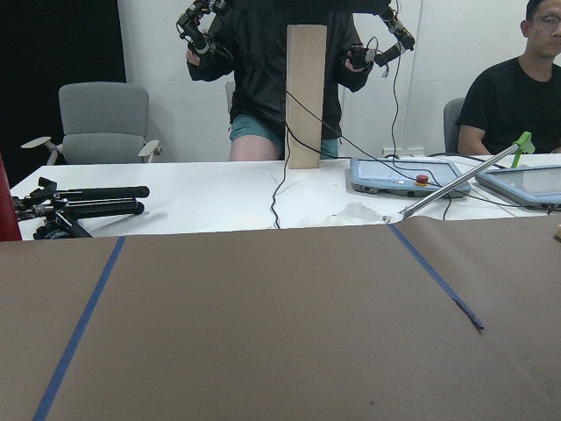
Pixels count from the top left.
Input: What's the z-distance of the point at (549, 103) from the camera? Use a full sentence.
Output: The point at (549, 103) appears at a camera distance of 1.631 metres.
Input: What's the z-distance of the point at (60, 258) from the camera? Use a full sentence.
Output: The point at (60, 258) appears at a camera distance of 0.528 metres.
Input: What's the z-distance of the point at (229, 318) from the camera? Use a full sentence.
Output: The point at (229, 318) appears at a camera distance of 0.426 metres.
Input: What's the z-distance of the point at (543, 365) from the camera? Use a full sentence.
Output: The point at (543, 365) appears at a camera distance of 0.372 metres.
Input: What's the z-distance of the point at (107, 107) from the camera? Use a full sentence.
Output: The point at (107, 107) appears at a camera distance of 2.021 metres.
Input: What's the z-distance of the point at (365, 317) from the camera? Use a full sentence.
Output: The point at (365, 317) appears at a camera distance of 0.432 metres.
